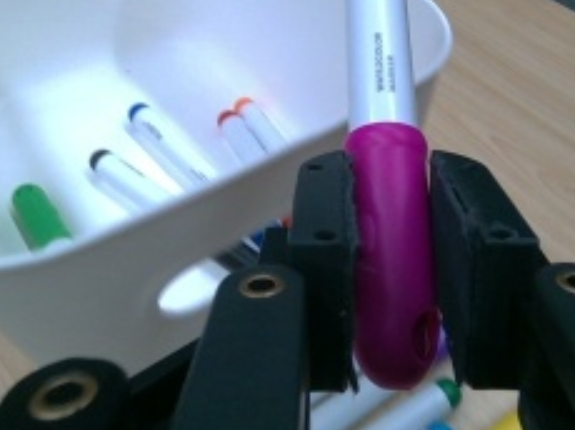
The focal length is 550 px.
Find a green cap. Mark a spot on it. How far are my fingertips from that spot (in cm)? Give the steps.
Where the fingertips would meet: pixel (387, 189), depth ~ 11.2 cm
Green cap: pixel (38, 218), depth ~ 27.7 cm
Forward = object depth - fingertip depth = 27.7 - 11.2 = 16.5 cm
Right of the fingertips ~ -16.5 cm
Down from the fingertips ~ 2.5 cm
Distance = sqrt(forward**2 + right**2 + down**2) = sqrt(16.5**2 + (-16.5)**2 + 2.5**2) = 23.5 cm
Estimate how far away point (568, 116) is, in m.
0.386
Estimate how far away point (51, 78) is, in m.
0.354
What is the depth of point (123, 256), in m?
0.136
